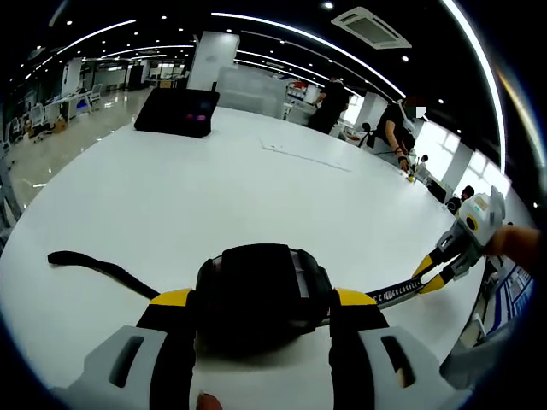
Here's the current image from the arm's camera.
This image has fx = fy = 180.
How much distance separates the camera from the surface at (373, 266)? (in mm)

roughly 230 mm

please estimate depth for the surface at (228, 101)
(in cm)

roughly 97.0 cm

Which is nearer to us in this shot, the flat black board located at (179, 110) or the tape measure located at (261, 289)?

the tape measure

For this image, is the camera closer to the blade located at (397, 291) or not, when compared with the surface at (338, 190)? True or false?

true

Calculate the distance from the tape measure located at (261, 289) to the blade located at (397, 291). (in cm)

roughly 22.5 cm

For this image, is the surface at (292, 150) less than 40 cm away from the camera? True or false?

false

